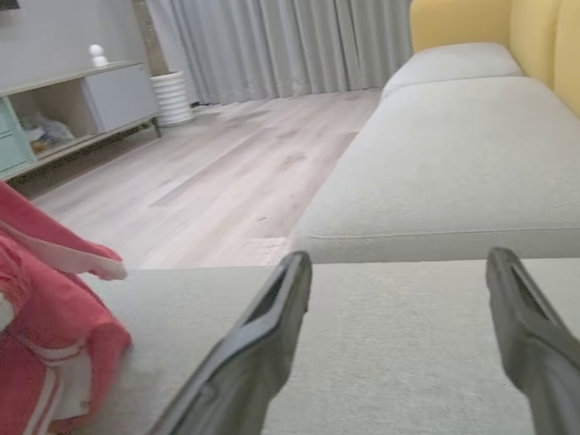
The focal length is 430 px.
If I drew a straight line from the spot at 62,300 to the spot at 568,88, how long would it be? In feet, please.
Approx. 4.4 ft
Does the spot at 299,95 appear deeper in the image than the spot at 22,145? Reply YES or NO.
YES
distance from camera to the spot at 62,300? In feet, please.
Approx. 1.0 ft
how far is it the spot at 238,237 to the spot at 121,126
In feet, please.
Approx. 5.8 ft
